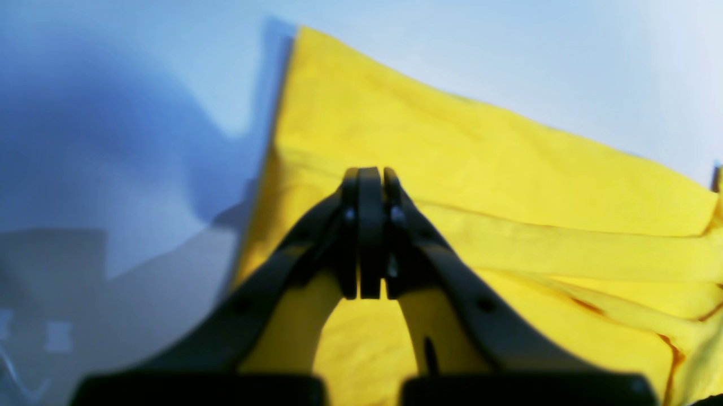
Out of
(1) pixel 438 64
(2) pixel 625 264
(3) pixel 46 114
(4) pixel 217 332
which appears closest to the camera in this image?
(4) pixel 217 332

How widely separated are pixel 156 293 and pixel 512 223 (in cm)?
22.6

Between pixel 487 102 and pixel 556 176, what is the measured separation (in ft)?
0.282

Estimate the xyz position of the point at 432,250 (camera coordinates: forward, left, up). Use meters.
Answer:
(0.080, -0.017, -0.011)

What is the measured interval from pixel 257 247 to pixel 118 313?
0.068 metres

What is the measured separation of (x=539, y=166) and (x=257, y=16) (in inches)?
8.43

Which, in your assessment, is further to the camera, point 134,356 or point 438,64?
point 438,64

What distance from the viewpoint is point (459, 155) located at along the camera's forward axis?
8.09 inches

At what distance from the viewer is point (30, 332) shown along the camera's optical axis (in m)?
0.132

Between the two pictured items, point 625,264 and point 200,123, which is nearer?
point 200,123

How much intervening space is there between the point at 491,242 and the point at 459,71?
12.1 centimetres

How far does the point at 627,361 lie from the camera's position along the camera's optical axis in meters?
0.297

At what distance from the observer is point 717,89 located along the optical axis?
282mm

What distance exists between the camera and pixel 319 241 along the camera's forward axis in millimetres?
85

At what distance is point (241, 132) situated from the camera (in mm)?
159

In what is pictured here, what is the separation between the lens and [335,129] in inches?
6.91

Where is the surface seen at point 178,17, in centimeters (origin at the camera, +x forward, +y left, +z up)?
(14.8, 9.2, 9.2)

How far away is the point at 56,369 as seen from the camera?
5.33 inches

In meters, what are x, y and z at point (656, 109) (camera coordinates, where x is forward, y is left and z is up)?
(0.264, -0.252, 0.085)

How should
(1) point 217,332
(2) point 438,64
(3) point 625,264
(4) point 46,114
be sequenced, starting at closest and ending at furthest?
1. (1) point 217,332
2. (4) point 46,114
3. (2) point 438,64
4. (3) point 625,264

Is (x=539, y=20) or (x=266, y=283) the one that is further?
(x=539, y=20)

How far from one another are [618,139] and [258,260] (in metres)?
0.298

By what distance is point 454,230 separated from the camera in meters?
0.209
